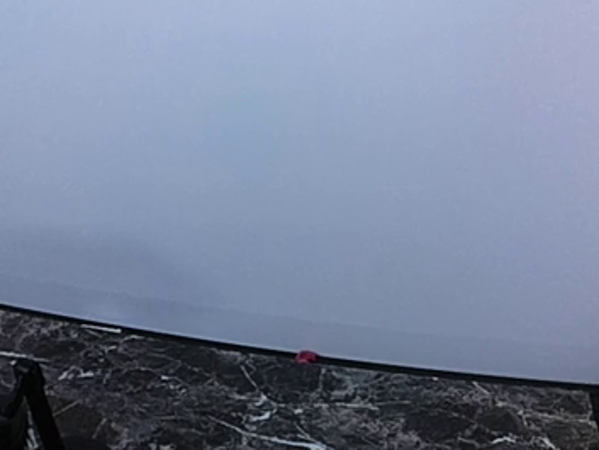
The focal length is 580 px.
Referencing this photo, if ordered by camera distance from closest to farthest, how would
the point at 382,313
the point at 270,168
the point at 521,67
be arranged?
1. the point at 521,67
2. the point at 270,168
3. the point at 382,313

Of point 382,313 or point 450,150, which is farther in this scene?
point 382,313

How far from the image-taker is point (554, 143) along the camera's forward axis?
54.3 cm

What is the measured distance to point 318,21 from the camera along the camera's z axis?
54.7cm

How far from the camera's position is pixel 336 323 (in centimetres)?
68.0

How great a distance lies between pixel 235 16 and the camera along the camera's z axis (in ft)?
1.84

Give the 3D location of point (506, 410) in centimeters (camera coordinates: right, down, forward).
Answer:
(22.5, 20.2, 58.5)

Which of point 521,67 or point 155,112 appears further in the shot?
point 155,112

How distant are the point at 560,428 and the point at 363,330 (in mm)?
256

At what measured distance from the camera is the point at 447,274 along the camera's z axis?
0.62 metres

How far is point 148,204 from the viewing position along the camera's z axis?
2.194 feet

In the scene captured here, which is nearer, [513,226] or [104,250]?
[513,226]

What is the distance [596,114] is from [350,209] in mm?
277

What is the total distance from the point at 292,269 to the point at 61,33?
15.06 inches

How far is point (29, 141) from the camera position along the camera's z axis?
0.67 meters

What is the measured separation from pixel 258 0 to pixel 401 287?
346 millimetres

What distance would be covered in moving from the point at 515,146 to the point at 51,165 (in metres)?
0.54

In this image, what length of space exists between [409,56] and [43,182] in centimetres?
46.6

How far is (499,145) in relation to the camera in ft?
1.82

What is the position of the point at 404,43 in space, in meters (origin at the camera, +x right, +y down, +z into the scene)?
(0.099, -0.177, 0.538)

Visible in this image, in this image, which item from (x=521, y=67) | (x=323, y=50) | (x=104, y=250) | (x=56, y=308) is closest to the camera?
(x=521, y=67)

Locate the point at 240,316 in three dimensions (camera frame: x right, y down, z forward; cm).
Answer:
(-7.3, 11.2, 70.6)

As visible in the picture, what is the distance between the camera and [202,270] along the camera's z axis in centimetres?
69.0
